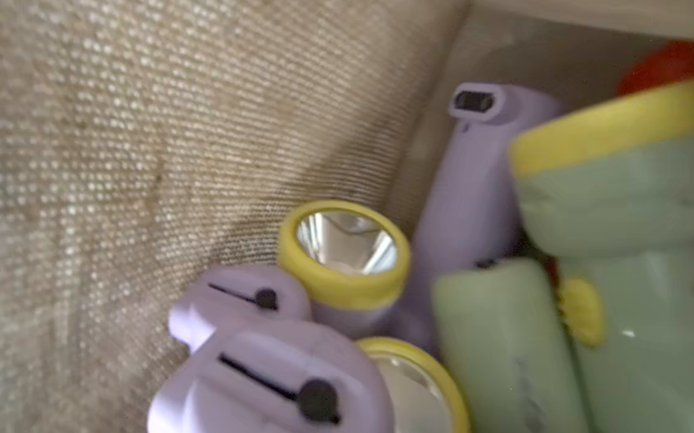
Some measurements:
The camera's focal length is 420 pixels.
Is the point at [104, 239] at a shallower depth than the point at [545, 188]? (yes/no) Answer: Yes.
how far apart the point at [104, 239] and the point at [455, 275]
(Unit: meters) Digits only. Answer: 0.092
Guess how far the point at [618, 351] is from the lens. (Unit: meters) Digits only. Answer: 0.108
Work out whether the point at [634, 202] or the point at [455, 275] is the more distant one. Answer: point at [455, 275]
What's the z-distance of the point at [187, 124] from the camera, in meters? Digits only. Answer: 0.081
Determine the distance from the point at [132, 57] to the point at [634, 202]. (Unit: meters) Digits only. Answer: 0.106
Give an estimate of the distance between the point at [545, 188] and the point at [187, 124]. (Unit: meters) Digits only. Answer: 0.087
